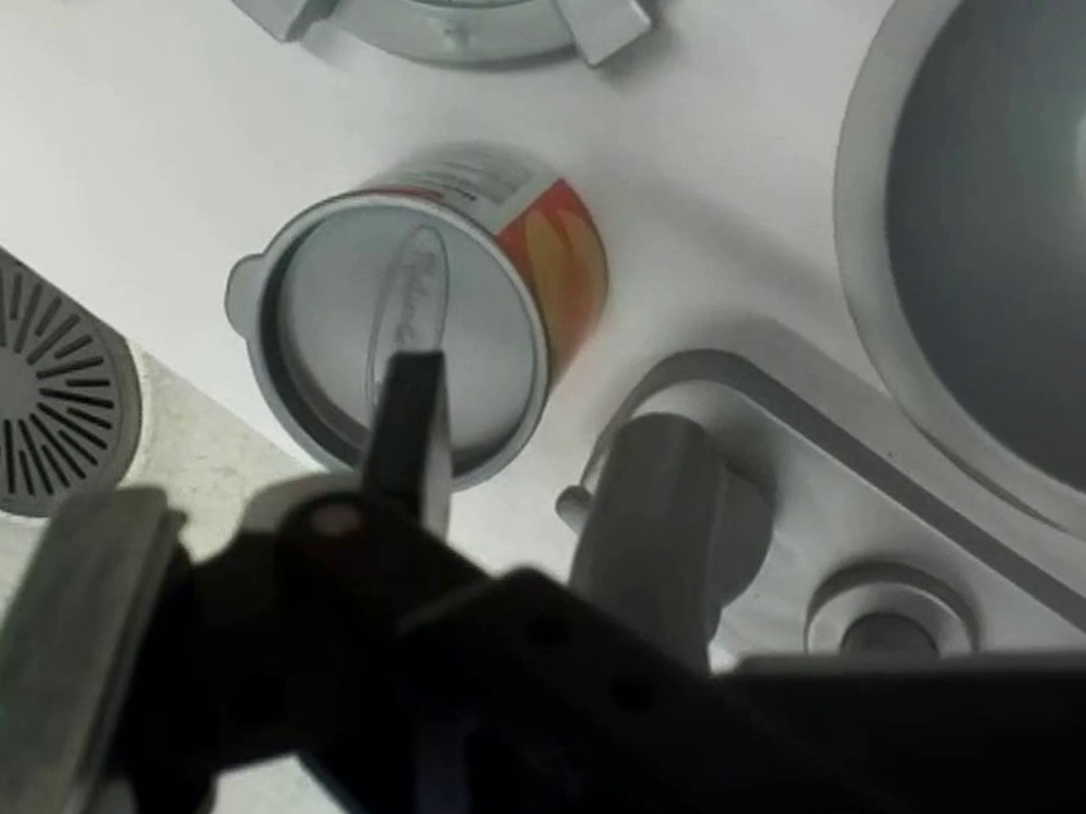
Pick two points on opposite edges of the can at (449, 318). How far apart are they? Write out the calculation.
Actual span ≈ 8.4 cm
Edges: (269, 403), (603, 247)
Span in pixels = √((603 - 269)² + (403 - 247)²) = 369 px
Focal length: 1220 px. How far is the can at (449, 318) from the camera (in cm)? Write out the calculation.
Depth = focal length × actual span / span in pixels = 1220 × 8.4 / 369 = 27.8 cm
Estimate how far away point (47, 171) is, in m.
0.338
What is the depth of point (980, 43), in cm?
26.1
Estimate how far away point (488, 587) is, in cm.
9.7
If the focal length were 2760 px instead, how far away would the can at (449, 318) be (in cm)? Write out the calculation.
Depth = focal length × actual span / span in pixels = 2760 × 8.4 / 369 = 62.8 cm
